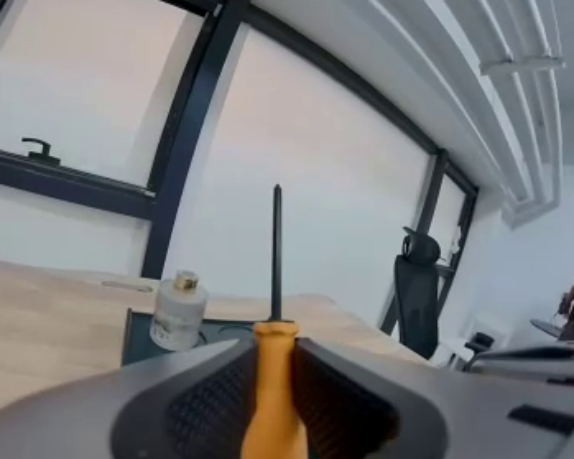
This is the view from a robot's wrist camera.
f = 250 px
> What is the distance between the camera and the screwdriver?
9.7 cm.
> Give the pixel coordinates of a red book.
Red book not found.
